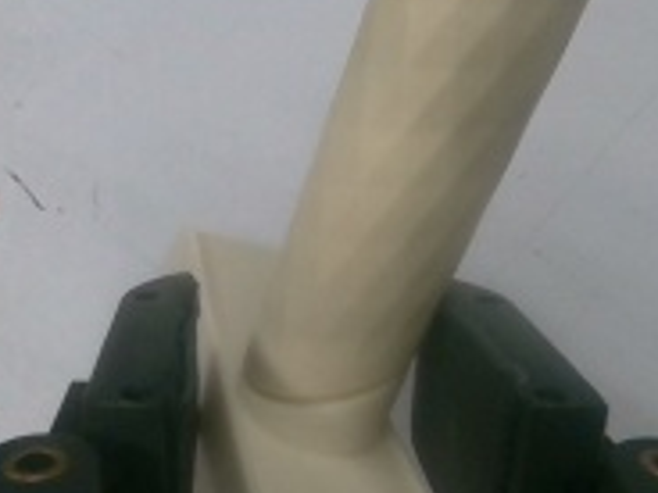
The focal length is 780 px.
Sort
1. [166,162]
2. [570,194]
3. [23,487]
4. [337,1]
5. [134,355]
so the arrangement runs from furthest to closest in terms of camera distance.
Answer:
[337,1], [166,162], [570,194], [134,355], [23,487]

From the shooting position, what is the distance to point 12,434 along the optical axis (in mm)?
190

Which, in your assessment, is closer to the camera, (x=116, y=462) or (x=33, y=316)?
(x=116, y=462)

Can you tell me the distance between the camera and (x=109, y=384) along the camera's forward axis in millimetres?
77

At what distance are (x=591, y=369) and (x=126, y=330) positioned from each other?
0.117 metres

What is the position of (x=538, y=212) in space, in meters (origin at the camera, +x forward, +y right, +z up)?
(0.196, 0.050, 0.008)

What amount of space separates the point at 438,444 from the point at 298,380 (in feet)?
0.061

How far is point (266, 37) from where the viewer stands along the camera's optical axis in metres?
0.248

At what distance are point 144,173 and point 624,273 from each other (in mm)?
131

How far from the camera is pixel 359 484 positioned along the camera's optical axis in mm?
83

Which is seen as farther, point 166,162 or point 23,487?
point 166,162

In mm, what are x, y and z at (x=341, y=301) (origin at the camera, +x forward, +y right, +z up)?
(85, 1, -6)

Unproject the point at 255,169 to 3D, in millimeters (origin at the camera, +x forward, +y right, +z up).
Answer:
(220, -21, 21)

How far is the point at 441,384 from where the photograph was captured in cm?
9.2

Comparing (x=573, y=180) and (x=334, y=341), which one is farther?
(x=573, y=180)

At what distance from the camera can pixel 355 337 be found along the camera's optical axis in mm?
87

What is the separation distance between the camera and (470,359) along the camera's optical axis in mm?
86

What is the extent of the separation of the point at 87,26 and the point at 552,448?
241 millimetres

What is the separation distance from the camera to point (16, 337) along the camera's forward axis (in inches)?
8.08

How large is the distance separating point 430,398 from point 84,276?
0.142m

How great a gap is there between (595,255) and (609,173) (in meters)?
0.024

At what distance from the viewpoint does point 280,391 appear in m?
0.090

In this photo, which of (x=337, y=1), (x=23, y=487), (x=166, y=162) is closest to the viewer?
(x=23, y=487)
